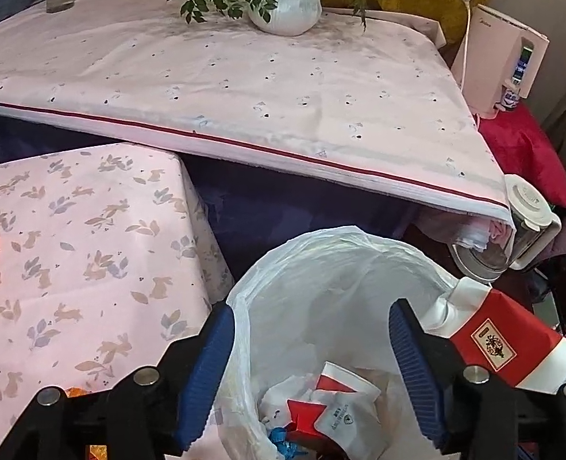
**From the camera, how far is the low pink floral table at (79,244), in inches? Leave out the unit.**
12.2

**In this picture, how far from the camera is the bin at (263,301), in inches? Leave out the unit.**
11.9

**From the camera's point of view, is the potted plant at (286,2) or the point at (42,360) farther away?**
potted plant at (286,2)

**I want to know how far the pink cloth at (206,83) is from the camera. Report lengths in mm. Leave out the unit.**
482

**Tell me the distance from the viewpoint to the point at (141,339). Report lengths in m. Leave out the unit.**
0.257

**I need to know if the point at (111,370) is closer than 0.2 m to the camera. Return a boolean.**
False

